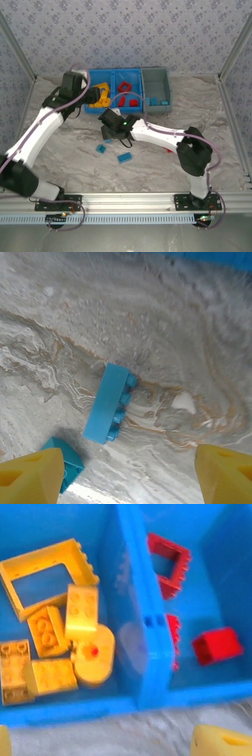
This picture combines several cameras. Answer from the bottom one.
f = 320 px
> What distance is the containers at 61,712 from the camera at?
27.7 cm
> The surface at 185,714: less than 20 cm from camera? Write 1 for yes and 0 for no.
0
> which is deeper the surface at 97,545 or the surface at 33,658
The surface at 97,545
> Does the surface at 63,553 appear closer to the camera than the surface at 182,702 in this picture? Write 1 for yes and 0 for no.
0
